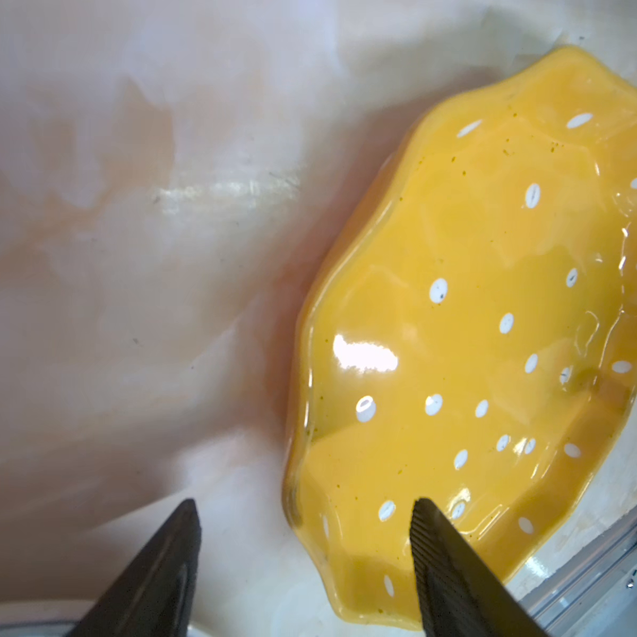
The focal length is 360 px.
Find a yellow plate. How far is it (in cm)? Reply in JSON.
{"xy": [480, 321], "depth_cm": 13.6}
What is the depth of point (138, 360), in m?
0.091
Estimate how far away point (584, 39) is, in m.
0.133
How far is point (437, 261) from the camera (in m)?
0.117
